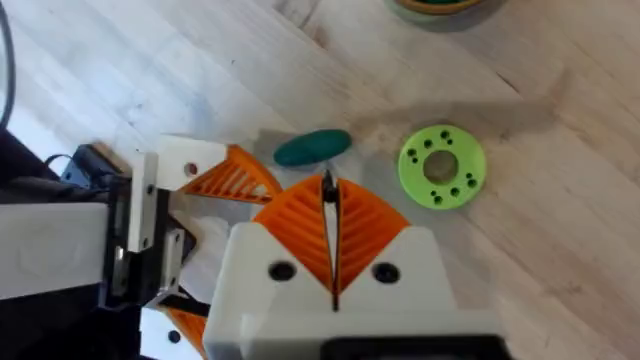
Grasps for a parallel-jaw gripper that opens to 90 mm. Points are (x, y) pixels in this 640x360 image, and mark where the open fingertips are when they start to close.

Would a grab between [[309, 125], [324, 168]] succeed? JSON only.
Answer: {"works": true}

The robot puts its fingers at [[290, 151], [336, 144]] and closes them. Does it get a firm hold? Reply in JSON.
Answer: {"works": false, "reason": "too_narrow"}

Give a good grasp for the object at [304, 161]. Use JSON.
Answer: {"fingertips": [[306, 124], [320, 170]]}

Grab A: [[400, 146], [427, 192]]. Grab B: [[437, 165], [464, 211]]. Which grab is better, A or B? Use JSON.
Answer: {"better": "B", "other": "finger_hits_object"}

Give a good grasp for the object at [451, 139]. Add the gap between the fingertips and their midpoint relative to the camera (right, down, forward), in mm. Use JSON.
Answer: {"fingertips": [[398, 187], [484, 185]], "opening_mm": 90, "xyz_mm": [126, 13, 398]}

